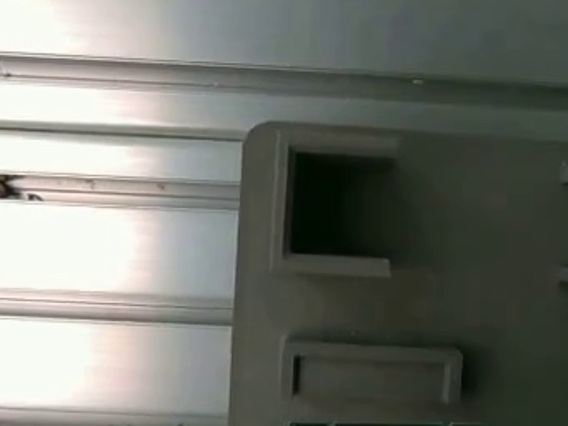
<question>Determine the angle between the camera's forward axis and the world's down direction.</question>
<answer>4 deg</answer>
